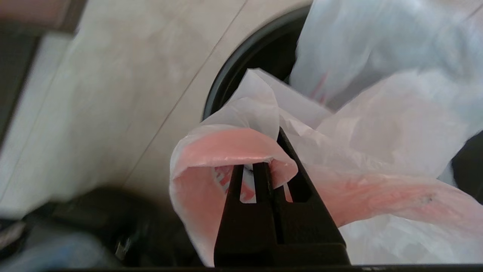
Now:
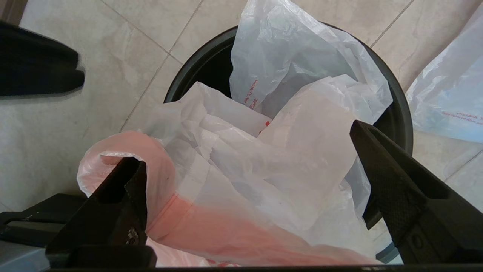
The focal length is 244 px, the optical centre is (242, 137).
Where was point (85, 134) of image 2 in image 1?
[128, 129]
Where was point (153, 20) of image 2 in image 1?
[199, 17]
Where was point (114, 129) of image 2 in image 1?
[155, 125]
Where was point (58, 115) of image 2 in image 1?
[105, 110]
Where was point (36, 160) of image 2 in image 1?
[83, 153]
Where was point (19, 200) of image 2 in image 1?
[66, 190]
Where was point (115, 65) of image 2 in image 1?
[160, 63]
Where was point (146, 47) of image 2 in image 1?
[191, 44]
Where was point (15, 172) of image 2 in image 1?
[65, 162]
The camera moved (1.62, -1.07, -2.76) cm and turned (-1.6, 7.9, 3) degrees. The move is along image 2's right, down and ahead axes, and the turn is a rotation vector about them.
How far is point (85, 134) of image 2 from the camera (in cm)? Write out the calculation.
In image 1: (128, 129)
Lens distortion: small
With the camera's turn undone = (128, 129) rotated by (1.6, -7.9, -3) degrees = (83, 129)
Shift in y = 129 - 134 = -5 px, too small to triangulate
Estimated depth ~ 57.2 cm
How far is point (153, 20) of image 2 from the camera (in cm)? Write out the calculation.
In image 1: (199, 17)
Lens distortion: small
With the camera's turn undone = (199, 17) rotated by (1.6, -7.9, -3) degrees = (155, 7)
Shift in y = 7 - 20 = -13 px
Pixels from centre = 7 - 137 = -130 px
Depth = (focal length * move down - pixels from centre * move ahead) / shift = (244 * (-1.07) - (-130) * (-2.76)) / (-13) = (-261.08 - 358.8) / (-13) = -619.88 / (-13) = 47.7 cm
